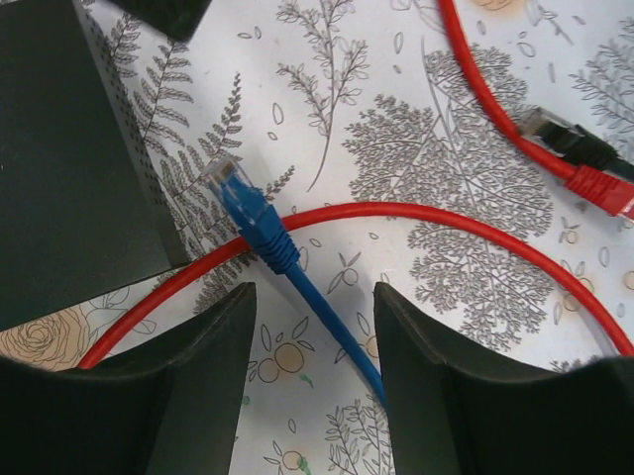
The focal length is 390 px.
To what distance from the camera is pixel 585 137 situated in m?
0.15

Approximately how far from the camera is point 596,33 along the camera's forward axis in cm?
17.0

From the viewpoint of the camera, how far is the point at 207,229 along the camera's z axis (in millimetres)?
156

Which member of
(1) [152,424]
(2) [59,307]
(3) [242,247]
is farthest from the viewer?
(3) [242,247]

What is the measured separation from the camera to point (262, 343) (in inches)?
6.24

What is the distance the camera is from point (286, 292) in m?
0.16

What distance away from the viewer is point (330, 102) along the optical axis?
0.524 feet

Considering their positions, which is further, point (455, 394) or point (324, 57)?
point (324, 57)

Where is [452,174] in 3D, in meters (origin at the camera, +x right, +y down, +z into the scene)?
(0.057, -0.029, 0.165)

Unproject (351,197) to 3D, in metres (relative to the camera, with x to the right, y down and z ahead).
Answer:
(0.014, -0.018, 0.161)

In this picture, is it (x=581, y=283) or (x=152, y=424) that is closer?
(x=152, y=424)

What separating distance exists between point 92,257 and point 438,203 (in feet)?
0.43

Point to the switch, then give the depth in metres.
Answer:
[70,148], 0.127 metres

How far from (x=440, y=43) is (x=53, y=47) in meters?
0.14

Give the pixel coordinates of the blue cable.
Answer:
(333, 323)

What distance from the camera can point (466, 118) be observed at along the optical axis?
16.5 cm

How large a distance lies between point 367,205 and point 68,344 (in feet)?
0.43

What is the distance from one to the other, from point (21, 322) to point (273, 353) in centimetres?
8.8

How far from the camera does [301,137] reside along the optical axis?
0.16 m
